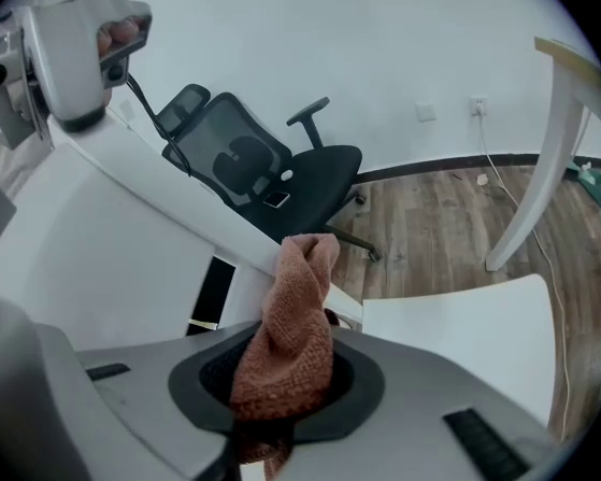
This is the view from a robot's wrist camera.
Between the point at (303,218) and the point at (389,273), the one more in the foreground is the point at (303,218).
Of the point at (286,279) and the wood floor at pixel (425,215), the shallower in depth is the point at (286,279).
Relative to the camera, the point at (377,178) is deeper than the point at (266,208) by two hundred ninety-one millimetres.
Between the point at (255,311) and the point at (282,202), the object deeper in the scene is the point at (282,202).
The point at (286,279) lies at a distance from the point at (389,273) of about seven hundred sixty-eight millimetres.
